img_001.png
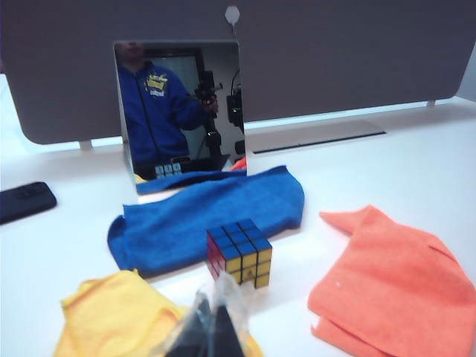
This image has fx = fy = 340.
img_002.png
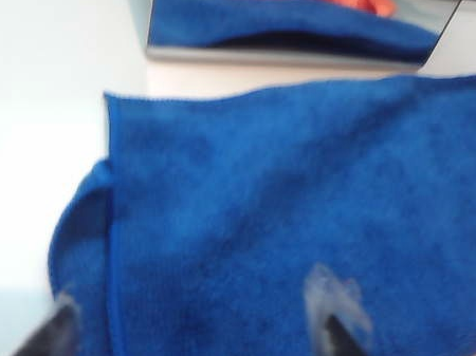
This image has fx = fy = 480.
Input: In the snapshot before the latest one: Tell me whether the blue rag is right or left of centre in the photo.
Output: Left.
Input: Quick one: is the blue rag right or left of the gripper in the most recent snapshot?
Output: Right.
